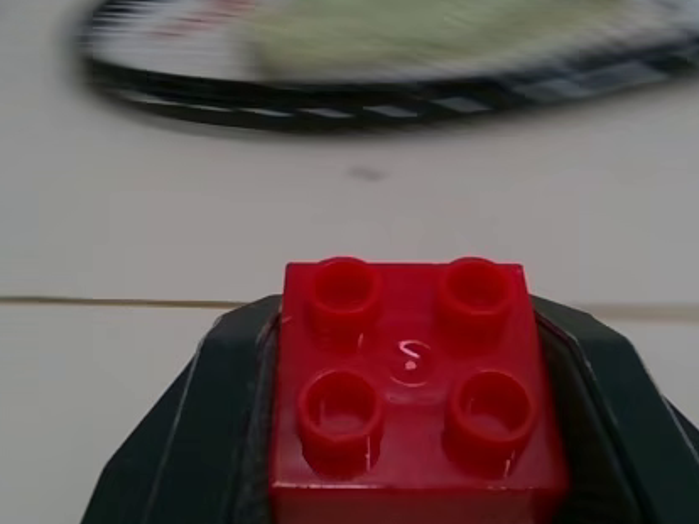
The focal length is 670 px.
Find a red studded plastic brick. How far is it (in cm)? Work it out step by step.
Location: (411, 423)
Edge pixels: (272, 428), (556, 428)
Size in pixels = 556 - 272 = 284 px
Actual size ≈ 3.1 cm
Depth = focal length × actual size / size in pixels = 670 × 3.1 / 284 = 7.3 cm
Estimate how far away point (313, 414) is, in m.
0.070
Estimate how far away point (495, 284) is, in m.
0.080
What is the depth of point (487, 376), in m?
0.071
